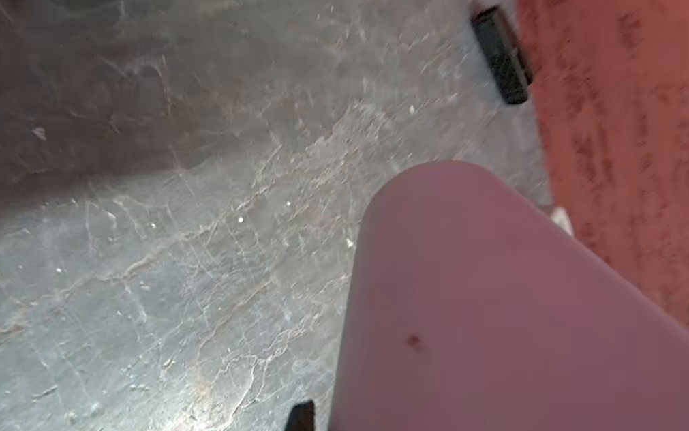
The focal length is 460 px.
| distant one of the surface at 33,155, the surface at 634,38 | the surface at 634,38 |
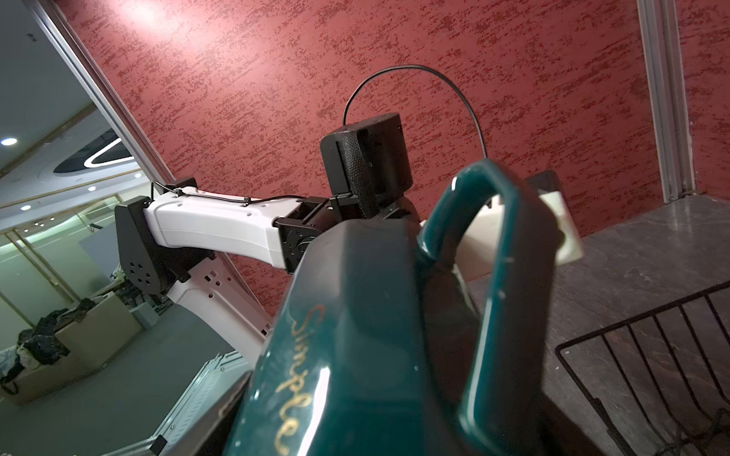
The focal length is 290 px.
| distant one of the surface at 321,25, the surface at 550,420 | the surface at 321,25 |
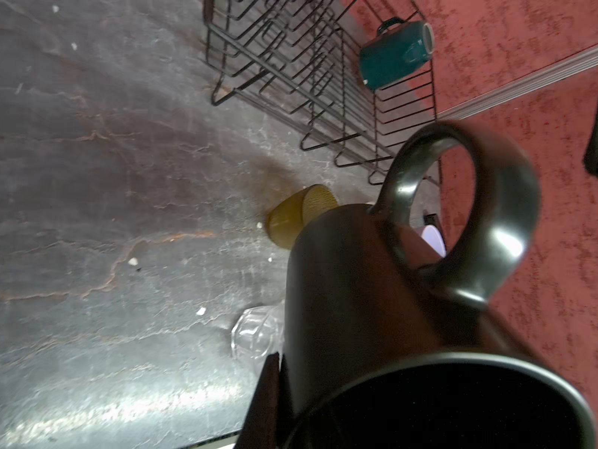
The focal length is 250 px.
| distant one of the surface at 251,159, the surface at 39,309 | the surface at 251,159 |
